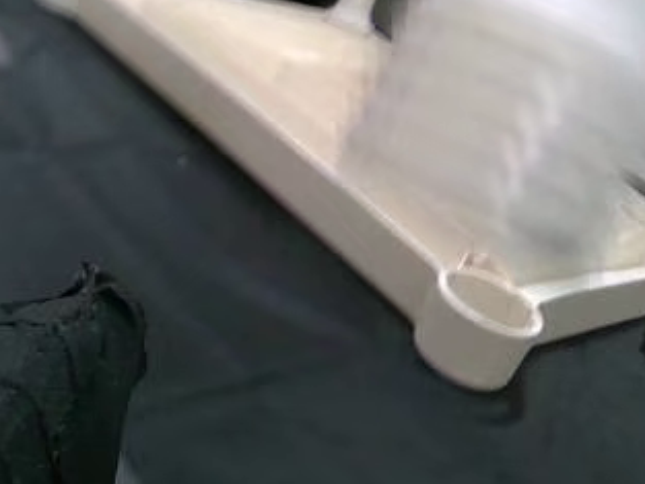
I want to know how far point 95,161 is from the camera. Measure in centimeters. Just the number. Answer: 47.2
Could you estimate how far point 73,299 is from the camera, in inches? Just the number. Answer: 3.7
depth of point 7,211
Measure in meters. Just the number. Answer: 0.398
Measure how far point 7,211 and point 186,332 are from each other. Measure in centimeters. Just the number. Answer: 11.0
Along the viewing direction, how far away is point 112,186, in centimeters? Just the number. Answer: 45.5
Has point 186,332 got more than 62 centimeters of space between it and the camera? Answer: no
